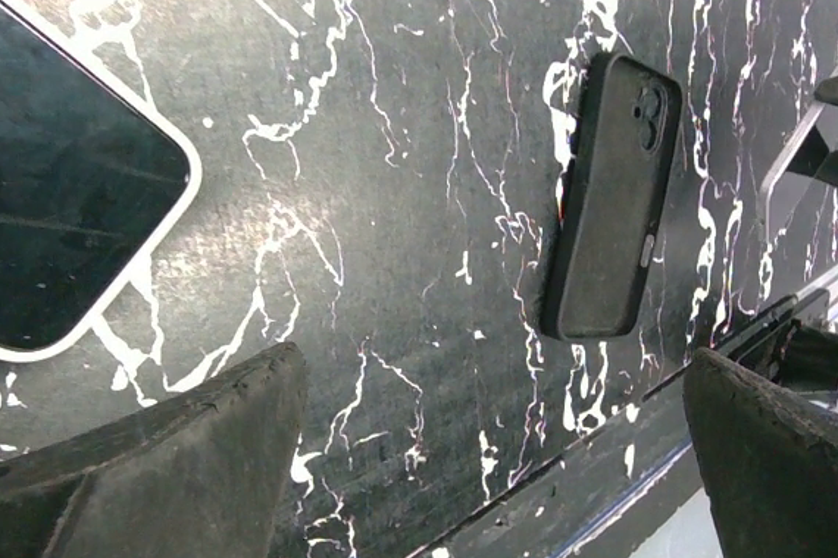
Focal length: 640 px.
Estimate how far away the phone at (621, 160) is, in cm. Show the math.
Actual size ≈ 15.3 cm
Endpoints: (587, 338), (640, 64)
Size in the image = sqrt((640 - 587)^2 + (338 - 64)^2) = 279 px
Distance from the camera = focal length * actual size / size in the image = 640 * 15.3 / 279 = 35.1 cm
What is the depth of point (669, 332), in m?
0.430
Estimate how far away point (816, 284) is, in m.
0.621
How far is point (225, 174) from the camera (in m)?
0.202
